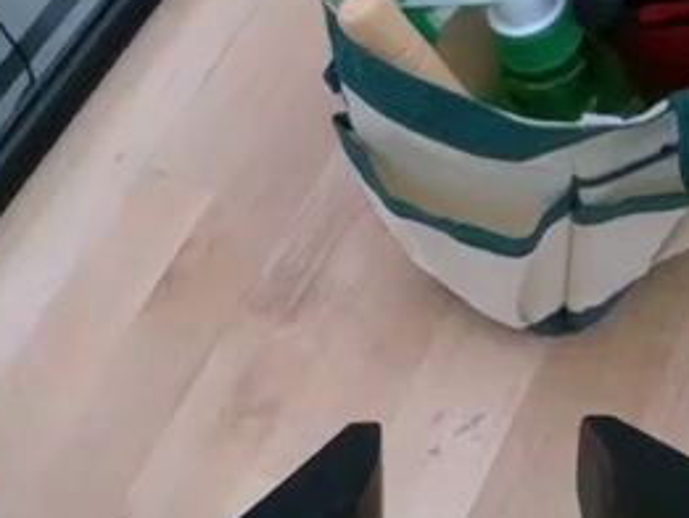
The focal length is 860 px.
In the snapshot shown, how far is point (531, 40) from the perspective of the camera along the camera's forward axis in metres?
0.29

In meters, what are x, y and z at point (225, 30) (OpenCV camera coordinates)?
(-0.068, -0.131, 0.503)

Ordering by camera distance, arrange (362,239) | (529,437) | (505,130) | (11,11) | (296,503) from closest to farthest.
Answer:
(296,503) < (505,130) < (529,437) < (362,239) < (11,11)

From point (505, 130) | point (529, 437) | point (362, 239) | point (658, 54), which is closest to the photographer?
point (505, 130)

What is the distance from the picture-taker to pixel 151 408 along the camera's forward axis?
0.39m

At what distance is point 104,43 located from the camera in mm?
508

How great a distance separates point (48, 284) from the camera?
44.5 cm

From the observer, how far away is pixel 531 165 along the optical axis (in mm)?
263

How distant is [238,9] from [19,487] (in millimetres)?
289

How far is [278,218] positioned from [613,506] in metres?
0.35

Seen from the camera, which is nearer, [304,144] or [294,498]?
[294,498]

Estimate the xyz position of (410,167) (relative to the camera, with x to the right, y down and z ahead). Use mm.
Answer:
(23, -31, 295)

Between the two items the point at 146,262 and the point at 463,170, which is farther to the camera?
the point at 146,262

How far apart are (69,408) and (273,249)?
4.76 inches

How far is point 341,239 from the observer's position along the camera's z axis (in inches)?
16.22

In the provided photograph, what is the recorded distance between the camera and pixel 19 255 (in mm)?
459

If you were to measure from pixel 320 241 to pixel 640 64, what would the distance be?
17.2 cm

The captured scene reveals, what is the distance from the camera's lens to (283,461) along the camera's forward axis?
36.4 centimetres

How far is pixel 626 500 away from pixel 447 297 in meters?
0.30

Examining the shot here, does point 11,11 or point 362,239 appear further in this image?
point 11,11

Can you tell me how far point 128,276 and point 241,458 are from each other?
0.391 feet

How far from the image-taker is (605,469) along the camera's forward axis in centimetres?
9.1

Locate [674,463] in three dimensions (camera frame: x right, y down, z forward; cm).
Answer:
(3.4, 2.1, 8.6)
